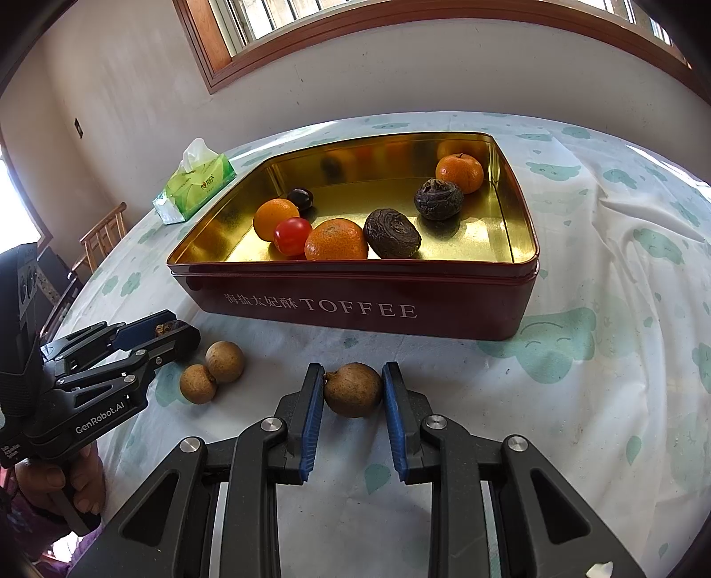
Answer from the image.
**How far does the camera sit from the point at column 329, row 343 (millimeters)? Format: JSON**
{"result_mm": 149}

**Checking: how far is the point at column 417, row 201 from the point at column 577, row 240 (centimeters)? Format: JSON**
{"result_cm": 12.7}

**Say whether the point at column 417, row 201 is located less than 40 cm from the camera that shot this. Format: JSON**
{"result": true}

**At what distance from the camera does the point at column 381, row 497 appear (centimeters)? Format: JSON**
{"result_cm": 9.2}

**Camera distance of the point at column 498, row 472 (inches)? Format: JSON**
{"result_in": 2.4}

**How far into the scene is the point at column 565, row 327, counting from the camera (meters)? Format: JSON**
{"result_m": 0.113}

